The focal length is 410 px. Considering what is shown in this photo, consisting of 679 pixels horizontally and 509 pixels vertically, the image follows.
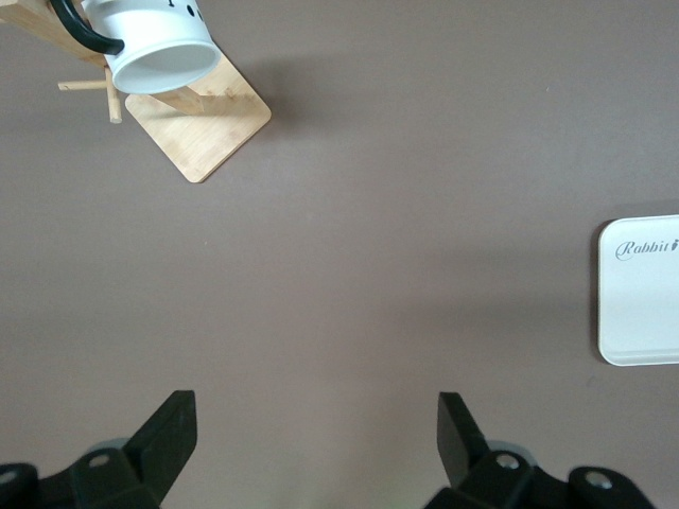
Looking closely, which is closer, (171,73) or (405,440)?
(171,73)

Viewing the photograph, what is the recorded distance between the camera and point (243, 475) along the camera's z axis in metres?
0.677

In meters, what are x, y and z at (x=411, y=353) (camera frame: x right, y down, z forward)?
(0.105, 0.146, 0.634)

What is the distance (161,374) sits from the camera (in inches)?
26.06

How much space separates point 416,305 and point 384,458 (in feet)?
0.842

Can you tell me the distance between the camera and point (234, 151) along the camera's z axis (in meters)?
0.609

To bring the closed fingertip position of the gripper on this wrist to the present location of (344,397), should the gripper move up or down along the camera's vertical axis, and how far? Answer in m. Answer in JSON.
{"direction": "down", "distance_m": 0.156}

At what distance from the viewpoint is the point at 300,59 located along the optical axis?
23.18 inches

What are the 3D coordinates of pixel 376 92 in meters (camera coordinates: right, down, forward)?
(0.048, -0.239, 0.589)

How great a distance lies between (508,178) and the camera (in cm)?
59.4

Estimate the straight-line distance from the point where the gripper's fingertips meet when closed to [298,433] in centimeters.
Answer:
54.7

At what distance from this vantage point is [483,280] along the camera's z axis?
2.016ft

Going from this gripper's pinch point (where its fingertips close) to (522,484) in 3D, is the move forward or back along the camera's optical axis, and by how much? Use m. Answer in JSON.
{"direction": "back", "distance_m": 0.068}

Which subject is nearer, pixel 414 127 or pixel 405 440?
pixel 414 127

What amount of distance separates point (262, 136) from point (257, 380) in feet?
1.240

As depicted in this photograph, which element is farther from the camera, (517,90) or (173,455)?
(517,90)

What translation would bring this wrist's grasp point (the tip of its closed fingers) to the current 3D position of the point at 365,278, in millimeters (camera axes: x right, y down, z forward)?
(44, -33, 460)

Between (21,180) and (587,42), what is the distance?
0.860m

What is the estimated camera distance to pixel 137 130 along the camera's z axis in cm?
61.5

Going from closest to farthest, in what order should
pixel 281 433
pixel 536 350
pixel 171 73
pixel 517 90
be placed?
pixel 171 73, pixel 517 90, pixel 536 350, pixel 281 433

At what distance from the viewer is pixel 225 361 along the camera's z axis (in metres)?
0.653

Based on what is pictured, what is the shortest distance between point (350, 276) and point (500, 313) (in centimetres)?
23.3

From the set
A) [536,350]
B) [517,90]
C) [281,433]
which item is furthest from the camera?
[281,433]

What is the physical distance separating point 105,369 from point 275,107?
1.639 ft

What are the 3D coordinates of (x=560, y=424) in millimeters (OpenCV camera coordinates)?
(340, 259, 636)

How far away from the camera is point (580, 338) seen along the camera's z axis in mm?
617

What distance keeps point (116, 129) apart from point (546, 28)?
0.640 metres
